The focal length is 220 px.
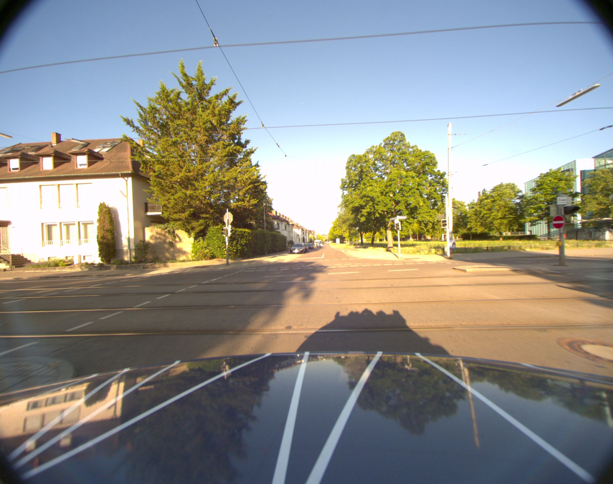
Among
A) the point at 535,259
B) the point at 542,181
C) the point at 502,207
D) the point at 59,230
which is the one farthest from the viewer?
the point at 502,207

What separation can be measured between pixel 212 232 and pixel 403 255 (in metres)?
16.4

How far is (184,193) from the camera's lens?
572 inches

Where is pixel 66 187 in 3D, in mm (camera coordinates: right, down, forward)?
(-19887, -4714, 17725)

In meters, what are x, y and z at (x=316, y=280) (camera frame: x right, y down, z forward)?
(0.37, 1.55, 9.15)

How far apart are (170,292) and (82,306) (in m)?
2.19

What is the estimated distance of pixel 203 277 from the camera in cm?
1155

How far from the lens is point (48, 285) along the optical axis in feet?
35.4

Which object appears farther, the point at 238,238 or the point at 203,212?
the point at 238,238

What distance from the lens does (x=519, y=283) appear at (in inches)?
283

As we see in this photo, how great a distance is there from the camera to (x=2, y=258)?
16795 millimetres

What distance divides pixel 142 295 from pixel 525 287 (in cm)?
1264

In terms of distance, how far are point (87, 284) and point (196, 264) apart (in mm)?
6373

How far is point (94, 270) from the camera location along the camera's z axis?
51.2ft

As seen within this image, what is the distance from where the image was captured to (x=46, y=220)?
17759 millimetres

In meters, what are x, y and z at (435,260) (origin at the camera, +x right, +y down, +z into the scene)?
(9.40, 1.18, 15.88)

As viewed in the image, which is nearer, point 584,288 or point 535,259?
point 584,288

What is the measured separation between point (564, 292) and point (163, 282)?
14.5 m

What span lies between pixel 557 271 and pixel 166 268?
21802mm

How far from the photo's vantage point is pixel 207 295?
7.09 metres

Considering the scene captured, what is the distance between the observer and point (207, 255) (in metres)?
17.4

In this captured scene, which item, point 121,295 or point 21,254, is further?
point 21,254

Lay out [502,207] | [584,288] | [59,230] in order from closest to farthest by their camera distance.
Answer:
[584,288]
[59,230]
[502,207]
